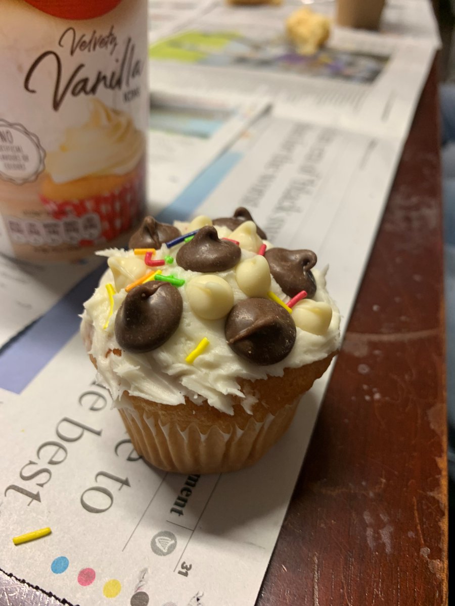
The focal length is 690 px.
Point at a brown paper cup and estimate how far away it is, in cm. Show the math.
Pixel: (217, 428)
Endpoints: (135, 448), (326, 368)
Size in the image = sqrt((326 - 135)**2 + (448 - 368)**2) = 207 px
Physical size ~ 5.3 cm
Depth = focal length * physical size / size in the image = 690 * 5.3 / 207 = 17.7 cm
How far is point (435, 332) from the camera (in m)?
0.219
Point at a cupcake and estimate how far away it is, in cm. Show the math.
Pixel: (208, 340)
Endpoints: (181, 470), (239, 209)
Size in the image = sqrt((239 - 181)**2 + (470 - 209)**2) = 267 px
Physical size ~ 6.6 cm
Depth = focal length * physical size / size in the image = 690 * 6.6 / 267 = 17.1 cm
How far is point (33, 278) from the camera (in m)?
0.229
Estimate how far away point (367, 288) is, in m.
0.235
